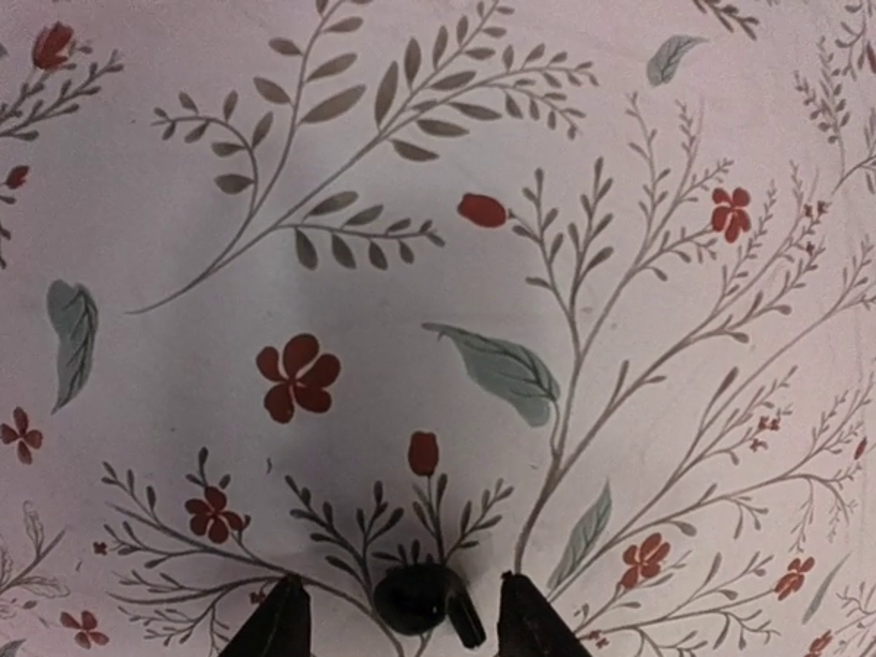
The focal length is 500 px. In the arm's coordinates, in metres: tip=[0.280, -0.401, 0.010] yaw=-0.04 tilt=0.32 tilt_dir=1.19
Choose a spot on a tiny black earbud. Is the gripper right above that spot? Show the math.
Tiny black earbud: at (423, 593)
Spot straight below the gripper: (401, 575)
Offset right in the picture ≈ 0.005 m
Offset up in the picture ≈ -0.006 m
Picture right, in the arm's axes = (cos(yaw), sin(yaw)) = (cos(-0.04), sin(-0.04)) = (0.999, -0.040)
Picture up, in the arm's axes = (-sin(yaw), cos(yaw)) = (0.040, 0.999)
Move = offset right · picture right + offset up · picture up = 0.005 · (0.999, -0.040) + (-0.006) · (0.040, 0.999) = (0.005, -0.006) m
Target = tip + move = (0.280, -0.401) + (0.005, -0.006) = (0.285, -0.407) m
Distance to move = √(0.005² + (-0.006)²) = 0.008 m
Lined up (within 0.02 m)? 0.008 < 0.02, so yes
